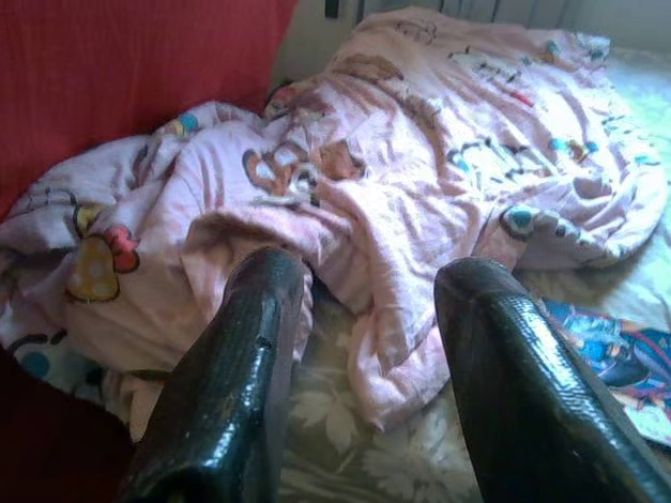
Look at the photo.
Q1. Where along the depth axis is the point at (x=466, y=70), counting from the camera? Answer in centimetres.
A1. Roughly 101.7 centimetres.

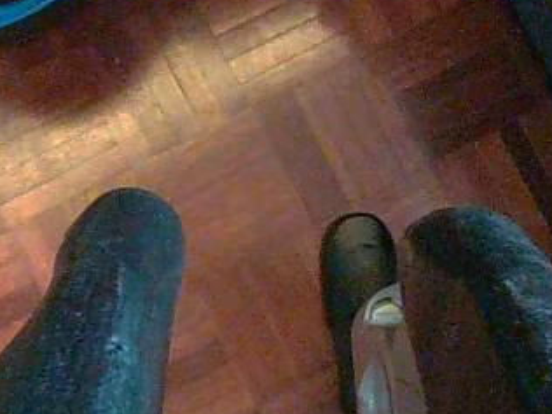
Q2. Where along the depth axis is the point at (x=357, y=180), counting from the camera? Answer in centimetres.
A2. Roughly 65.2 centimetres.

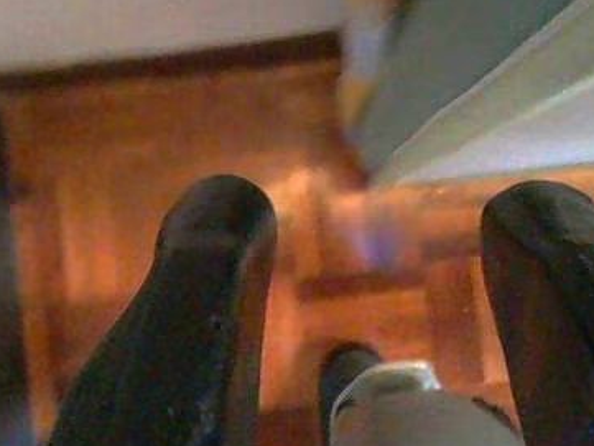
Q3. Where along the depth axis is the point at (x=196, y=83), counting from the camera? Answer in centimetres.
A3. Roughly 64.8 centimetres.

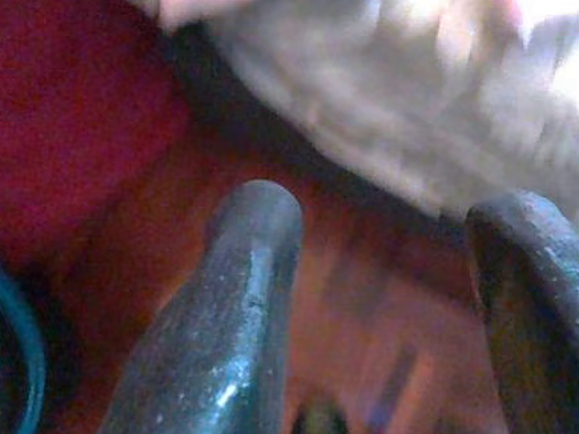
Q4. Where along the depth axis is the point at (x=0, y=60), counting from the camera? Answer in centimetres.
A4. Roughly 47.0 centimetres.

